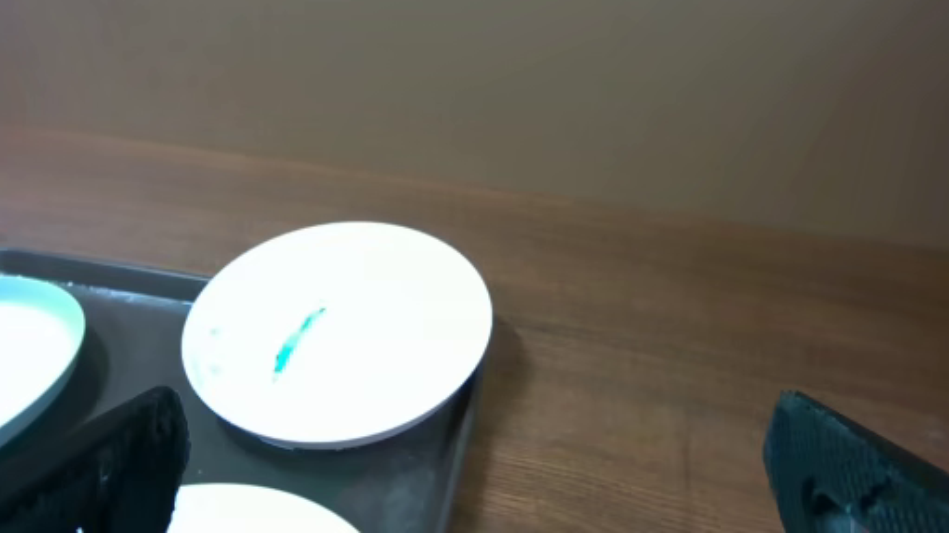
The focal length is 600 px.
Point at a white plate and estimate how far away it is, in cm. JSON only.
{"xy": [361, 281], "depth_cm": 41.8}
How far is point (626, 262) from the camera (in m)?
0.518
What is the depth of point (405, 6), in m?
0.571
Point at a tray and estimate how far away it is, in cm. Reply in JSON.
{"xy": [385, 483], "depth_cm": 29.7}
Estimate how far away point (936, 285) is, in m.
0.519
